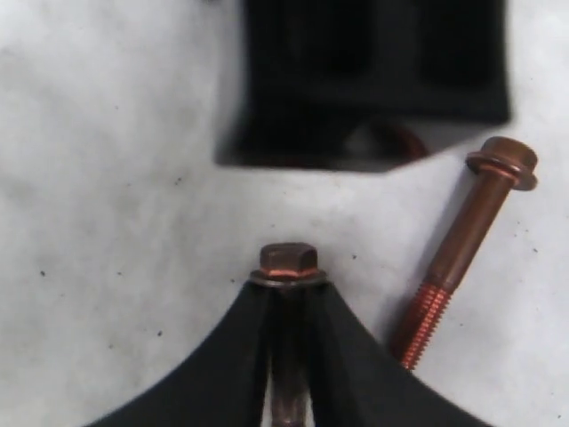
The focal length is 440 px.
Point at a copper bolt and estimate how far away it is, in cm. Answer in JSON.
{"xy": [504, 164], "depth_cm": 12.0}
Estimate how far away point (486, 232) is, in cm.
12.1
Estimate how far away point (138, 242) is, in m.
0.11
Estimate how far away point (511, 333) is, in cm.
13.2
